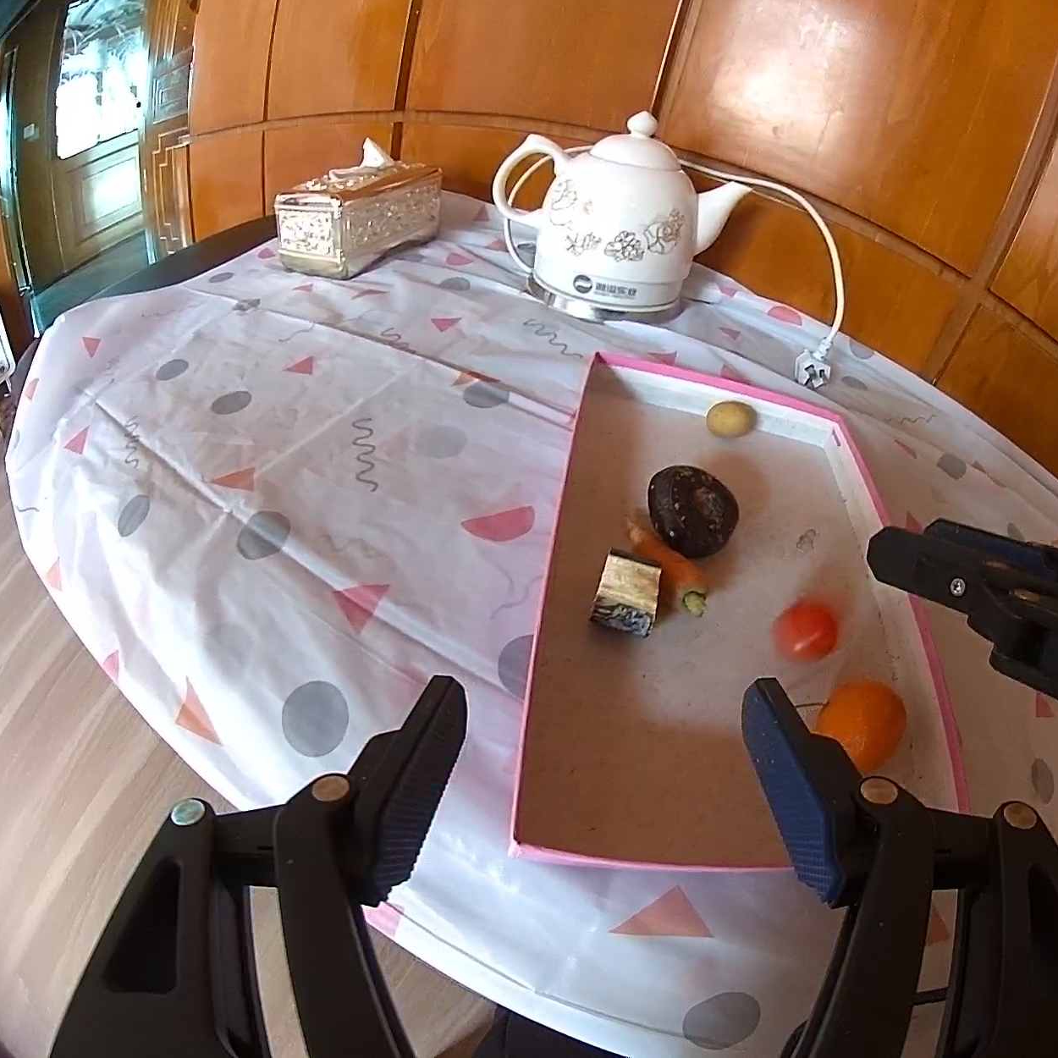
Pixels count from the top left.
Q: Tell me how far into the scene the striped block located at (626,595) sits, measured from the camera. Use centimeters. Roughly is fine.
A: about 20 cm
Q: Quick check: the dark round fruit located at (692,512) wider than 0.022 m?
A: yes
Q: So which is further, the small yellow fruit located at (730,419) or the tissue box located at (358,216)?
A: the tissue box
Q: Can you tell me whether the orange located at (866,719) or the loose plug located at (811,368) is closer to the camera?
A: the orange
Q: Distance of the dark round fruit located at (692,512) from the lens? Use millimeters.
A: about 245 mm
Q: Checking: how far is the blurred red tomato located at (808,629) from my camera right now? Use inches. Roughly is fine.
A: about 9 in
